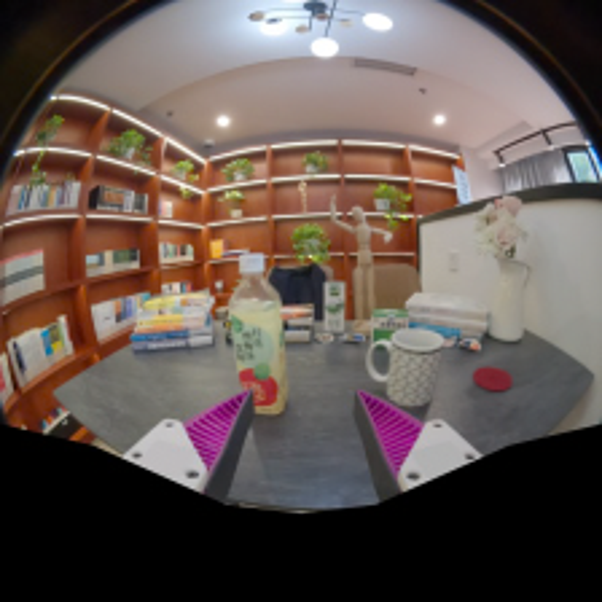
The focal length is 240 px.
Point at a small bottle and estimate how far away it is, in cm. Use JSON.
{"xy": [259, 331], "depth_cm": 27.3}
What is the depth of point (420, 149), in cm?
207.0
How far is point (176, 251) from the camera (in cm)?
231.0
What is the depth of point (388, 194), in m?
2.14
